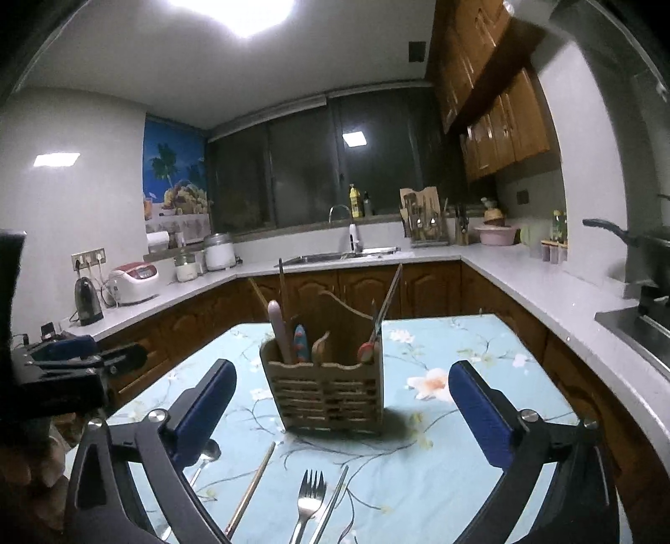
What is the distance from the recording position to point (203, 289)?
4.343 feet

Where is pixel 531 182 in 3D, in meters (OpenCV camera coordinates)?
(1.196, -0.656, 1.192)

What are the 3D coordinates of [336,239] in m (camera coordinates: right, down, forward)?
(-0.035, -0.371, 2.013)

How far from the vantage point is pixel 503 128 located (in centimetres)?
89.9

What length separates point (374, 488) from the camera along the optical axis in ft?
0.714

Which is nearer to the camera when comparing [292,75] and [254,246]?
[292,75]

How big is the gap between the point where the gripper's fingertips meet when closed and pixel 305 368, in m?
0.182

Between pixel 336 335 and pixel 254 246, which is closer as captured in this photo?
pixel 336 335

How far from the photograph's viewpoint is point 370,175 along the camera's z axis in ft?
6.500

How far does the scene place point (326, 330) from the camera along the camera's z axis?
347mm

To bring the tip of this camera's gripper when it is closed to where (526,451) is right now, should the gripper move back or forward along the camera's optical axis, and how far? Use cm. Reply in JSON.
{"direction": "back", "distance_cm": 8.2}

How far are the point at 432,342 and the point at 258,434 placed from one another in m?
0.397

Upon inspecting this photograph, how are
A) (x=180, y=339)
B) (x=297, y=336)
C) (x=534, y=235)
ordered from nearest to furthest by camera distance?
(x=297, y=336)
(x=534, y=235)
(x=180, y=339)

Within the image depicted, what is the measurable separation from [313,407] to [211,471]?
0.562ft

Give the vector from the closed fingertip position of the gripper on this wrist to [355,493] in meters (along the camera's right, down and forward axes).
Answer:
(0.015, 0.188, 0.084)

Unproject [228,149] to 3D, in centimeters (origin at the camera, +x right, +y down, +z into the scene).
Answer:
(-112.9, -139.2, 216.8)

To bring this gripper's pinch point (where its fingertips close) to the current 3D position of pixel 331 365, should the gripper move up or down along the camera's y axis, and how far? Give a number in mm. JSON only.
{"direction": "down", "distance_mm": 54}

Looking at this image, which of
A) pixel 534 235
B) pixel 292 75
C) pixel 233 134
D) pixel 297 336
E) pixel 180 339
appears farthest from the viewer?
pixel 233 134

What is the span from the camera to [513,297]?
25.01 inches

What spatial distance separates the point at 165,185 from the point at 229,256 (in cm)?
87.6

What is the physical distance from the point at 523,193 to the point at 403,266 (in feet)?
3.319

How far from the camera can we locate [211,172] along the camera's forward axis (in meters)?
2.223

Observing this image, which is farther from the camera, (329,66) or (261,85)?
(261,85)

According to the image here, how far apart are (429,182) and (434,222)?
0.450 meters

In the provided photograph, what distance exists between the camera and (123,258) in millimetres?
1222

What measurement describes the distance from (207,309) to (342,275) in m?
0.821

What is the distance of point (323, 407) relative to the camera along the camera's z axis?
308mm
